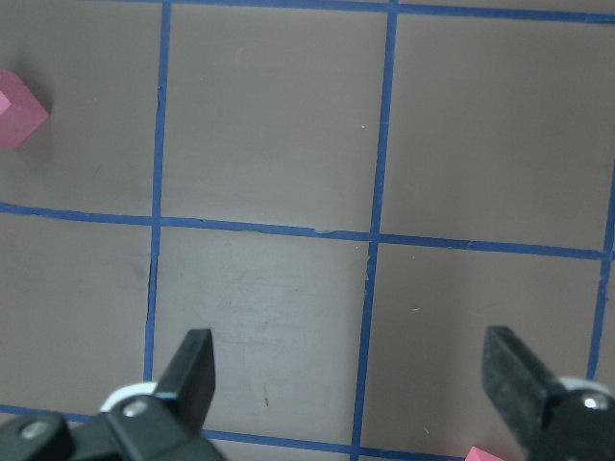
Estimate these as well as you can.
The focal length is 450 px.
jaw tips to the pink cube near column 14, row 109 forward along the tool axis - 0.303 meters
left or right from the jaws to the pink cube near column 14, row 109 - left
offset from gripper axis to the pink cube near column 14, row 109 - left by 0.316 meters / up by 0.095 meters
